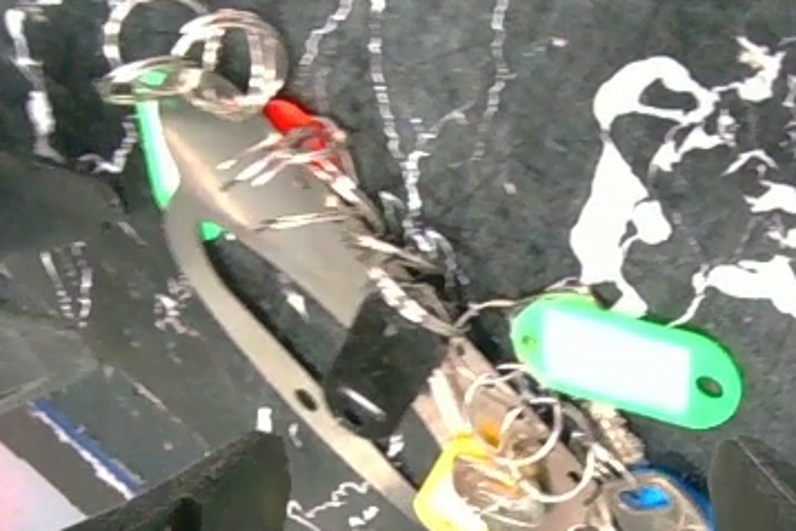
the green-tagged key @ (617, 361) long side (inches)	2.0
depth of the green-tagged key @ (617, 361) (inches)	7.6
